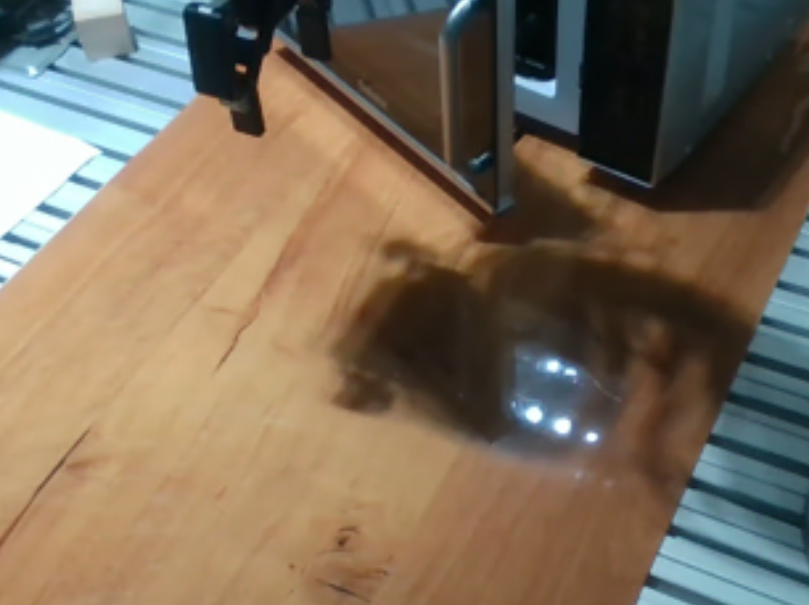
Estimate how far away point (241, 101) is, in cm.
77.9
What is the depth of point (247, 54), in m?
0.77
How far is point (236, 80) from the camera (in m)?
0.76
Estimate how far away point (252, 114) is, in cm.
79.5
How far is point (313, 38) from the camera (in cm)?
85.1
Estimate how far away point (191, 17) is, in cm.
72.8
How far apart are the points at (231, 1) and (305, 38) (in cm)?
12.2
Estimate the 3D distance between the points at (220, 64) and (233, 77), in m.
0.01
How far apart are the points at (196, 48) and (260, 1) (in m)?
0.05
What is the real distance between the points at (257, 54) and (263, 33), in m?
0.01
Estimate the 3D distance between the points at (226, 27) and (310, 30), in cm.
13.0
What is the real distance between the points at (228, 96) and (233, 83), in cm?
0.9
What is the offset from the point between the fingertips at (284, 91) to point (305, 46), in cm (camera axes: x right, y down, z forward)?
1.2, -3.6, 2.2
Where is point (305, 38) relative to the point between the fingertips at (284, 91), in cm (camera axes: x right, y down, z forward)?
1.3, -4.1, 1.6
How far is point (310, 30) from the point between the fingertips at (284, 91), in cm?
4.8
